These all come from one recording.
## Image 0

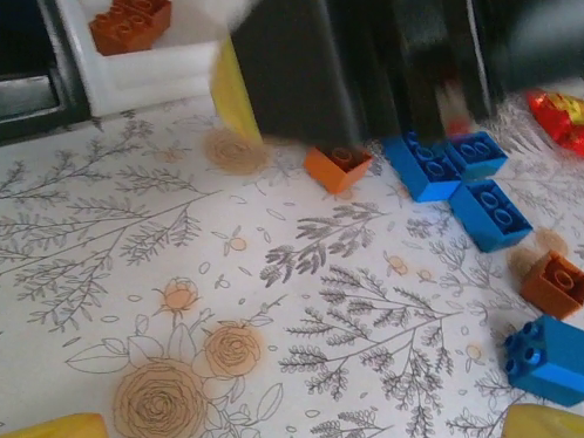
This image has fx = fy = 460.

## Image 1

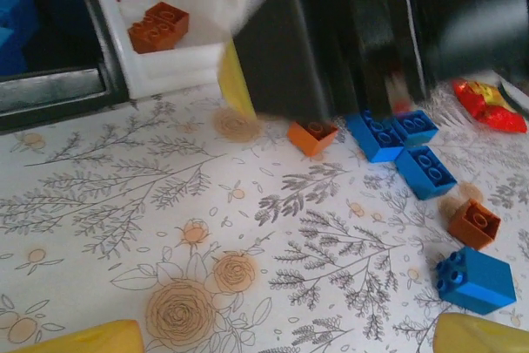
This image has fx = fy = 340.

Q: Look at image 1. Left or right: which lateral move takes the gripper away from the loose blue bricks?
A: left
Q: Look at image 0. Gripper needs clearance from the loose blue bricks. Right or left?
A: left
